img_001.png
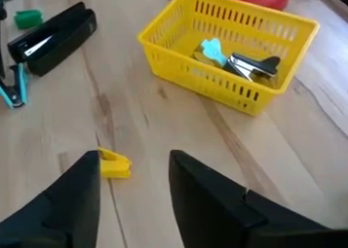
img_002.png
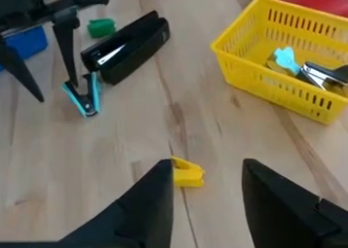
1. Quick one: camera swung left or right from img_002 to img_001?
Right.
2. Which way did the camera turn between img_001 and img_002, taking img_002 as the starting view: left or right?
Right.
